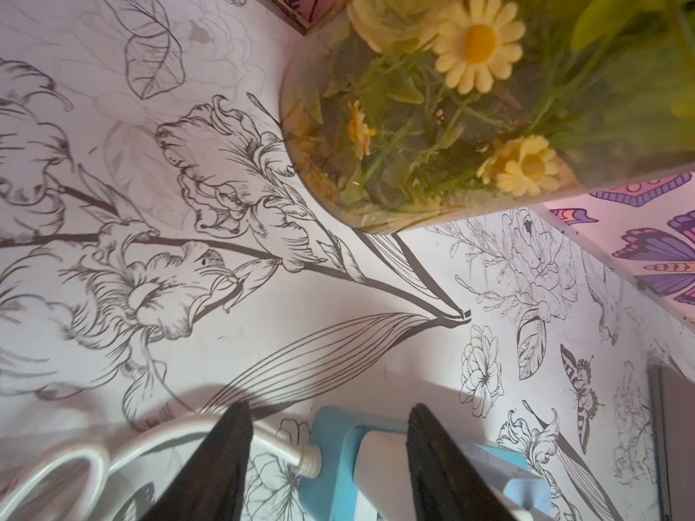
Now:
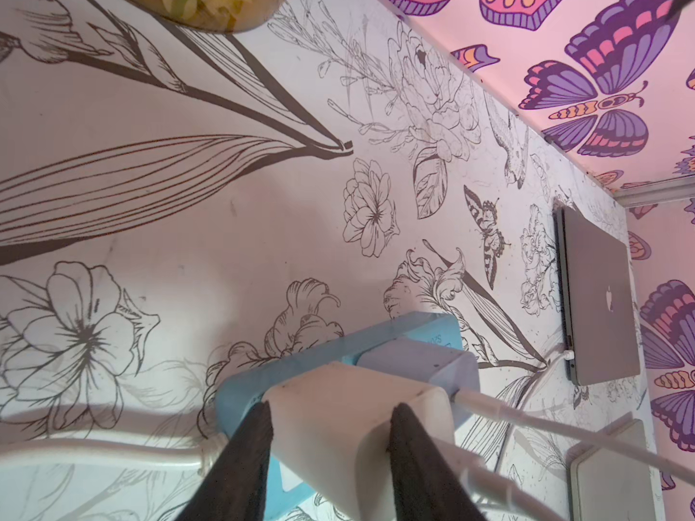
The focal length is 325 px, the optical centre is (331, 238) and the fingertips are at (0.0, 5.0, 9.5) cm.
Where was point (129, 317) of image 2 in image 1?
[315, 466]
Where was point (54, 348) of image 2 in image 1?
[274, 487]
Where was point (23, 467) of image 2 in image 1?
out of view
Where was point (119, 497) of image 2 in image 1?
out of view
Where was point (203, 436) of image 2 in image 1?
out of view
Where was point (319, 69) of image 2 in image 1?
[450, 250]
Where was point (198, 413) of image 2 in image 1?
out of view
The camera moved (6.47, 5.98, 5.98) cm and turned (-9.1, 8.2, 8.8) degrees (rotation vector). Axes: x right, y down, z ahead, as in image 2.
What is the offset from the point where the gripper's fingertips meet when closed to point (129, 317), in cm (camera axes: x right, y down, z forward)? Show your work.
Match in image 1: (315, 466)
Lens distortion: small
Without the rotation = (315, 466) rotated by (9.1, -8.2, -8.8) degrees = (300, 401)
Parallax in x = 300 − 129 = 171 px
Pixels from centre = 300 − 331 = -31 px
Depth = (focal length × move right − pixels from centre × move ahead) / parallax = (325 × 6.47 − (-31) × 5.98) / 171 = (2102.75 − (-185.38)) / 171 = 2288.13 / 171 = 13.4 cm
Right of the camera ≈ -8.4 cm
Down from the camera ≈ 3.0 cm
From the fingertips = (right, down, depth) − fingertips = (-8.4, 3.0, 13.4) − (0.0, 5.0, 9.5) = (-8.4, -2.0, 3.9) cm
Would the fingertips close on that exact spot? no
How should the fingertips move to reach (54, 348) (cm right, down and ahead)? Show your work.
Match in image 1: (274, 487)
Lens distortion: small
Without the rotation = (274, 487) rotated by (9.1, -8.2, -8.8) degrees = (266, 427)
Parallax in x = 266 − 54 = 212 px
Pixels from centre = 266 − 331 = -65 px
Depth = (focal length × move right − pixels from centre × move ahead) / parallax = (325 × 6.47 − (-65) × 5.98) / 212 = (2102.75 − (-388.7)) / 212 = 2491.45 / 212 = 11.8 cm
Right of the camera ≈ -10.1 cm
Down from the camera ≈ 3.7 cm
From the fingertips = (right, down, depth) − fingertips = (-10.1, 3.7, 11.8) − (0.0, 5.0, 9.5) = (-10.1, -1.3, 2.3) cm
Would the fingertips close on that exact spot? no
